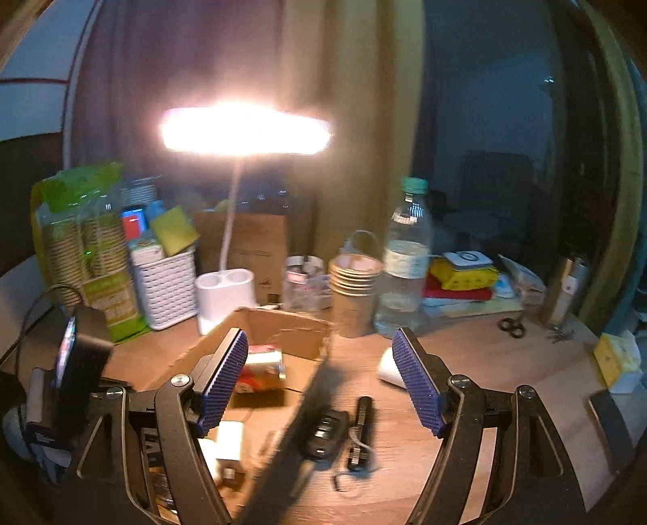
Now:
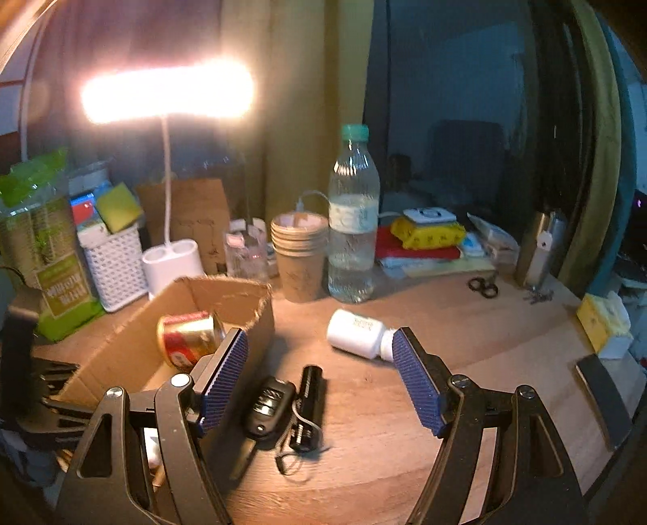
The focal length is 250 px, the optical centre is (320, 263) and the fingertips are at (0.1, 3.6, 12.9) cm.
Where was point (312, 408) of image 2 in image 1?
[364, 434]
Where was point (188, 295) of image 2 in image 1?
[247, 324]
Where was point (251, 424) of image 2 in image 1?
[312, 448]
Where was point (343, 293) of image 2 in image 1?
[390, 331]
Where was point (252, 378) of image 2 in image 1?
[311, 407]
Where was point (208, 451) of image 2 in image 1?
[268, 471]
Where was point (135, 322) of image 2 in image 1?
[197, 349]
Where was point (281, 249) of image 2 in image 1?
[338, 288]
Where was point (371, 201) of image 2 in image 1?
[423, 249]
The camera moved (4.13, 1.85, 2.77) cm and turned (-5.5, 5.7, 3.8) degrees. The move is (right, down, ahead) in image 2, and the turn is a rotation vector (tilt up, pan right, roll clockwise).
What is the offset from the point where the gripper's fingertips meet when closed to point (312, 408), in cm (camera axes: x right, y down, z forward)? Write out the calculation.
Same point in image 1: (364, 434)
Lens distortion: too large to triangulate
Depth ≈ 18.8 cm
Right of the camera ≈ -0.6 cm
Down from the camera ≈ 12.4 cm
Offset = (right, down, depth) - fingertips = (-0.6, 12.4, 18.8) - (0.1, 3.6, 12.9) = (-0.7, 8.8, 5.9) cm
If I closed now, would that point be between the fingertips? no
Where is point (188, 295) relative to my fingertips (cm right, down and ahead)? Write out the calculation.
Same point in image 1: (247, 324)
Lens distortion: too large to triangulate
Depth ≈ 28.0 cm
Right of the camera ≈ -16.5 cm
Down from the camera ≈ 3.9 cm
Offset = (right, down, depth) - fingertips = (-16.5, 3.9, 28.0) - (0.1, 3.6, 12.9) = (-16.6, 0.3, 15.1) cm
If I closed now, would that point be between the fingertips? no
